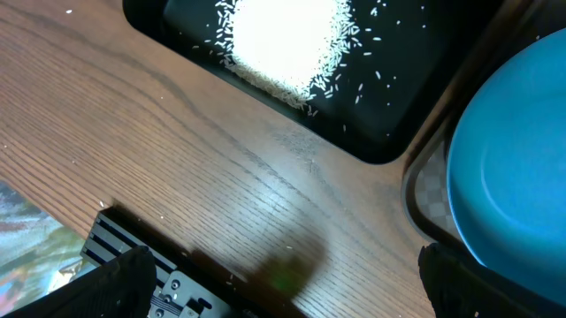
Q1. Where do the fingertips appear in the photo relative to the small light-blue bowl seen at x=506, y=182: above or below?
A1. below

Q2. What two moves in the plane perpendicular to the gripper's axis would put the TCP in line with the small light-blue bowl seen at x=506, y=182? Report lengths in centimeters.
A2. right by 18.7 centimeters / down by 5.0 centimeters

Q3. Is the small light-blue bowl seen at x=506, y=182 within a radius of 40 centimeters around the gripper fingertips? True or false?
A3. true

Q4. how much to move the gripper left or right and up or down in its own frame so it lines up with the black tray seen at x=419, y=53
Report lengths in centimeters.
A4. right by 11.4 centimeters / up by 4.7 centimeters

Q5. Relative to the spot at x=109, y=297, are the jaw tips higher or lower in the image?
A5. higher

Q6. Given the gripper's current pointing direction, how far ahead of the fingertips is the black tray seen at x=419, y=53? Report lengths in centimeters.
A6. 18.7 centimeters

